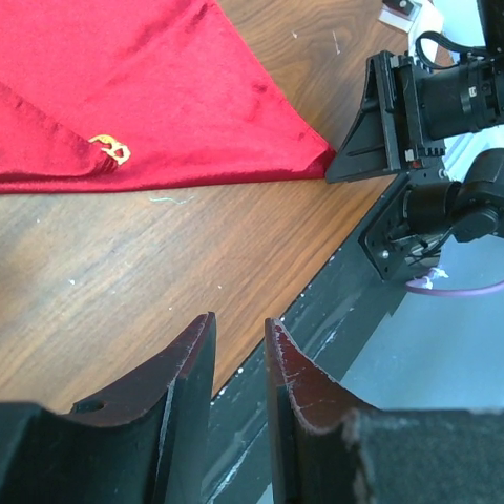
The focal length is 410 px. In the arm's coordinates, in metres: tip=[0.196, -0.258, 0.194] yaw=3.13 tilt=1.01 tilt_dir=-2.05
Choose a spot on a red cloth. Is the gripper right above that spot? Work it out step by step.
Red cloth: at (25, 79)
Where the gripper would land: (98, 290)
Gap right in the picture ~ -0.050 m
Gap up in the picture ~ 0.138 m
Picture right, in the arm's axes = (cos(yaw), sin(yaw)) = (cos(3.13), sin(3.13)) = (-1.000, 0.012)
Picture up, in the arm's axes = (-sin(yaw), cos(yaw)) = (-0.012, -1.000)
Move = gap right * picture right + gap up * picture up = -0.050 * (-1.000, 0.012) + 0.138 * (-0.012, -1.000) = (0.048, -0.139) m
Goal = tip + move = (0.196, -0.258) + (0.048, -0.139) = (0.244, -0.397) m
Length of the move = sqrt(0.048**2 + (-0.139)**2) = 0.147 m
Lined up (within 0.02 m)? 0.147 >= 0.02, so no
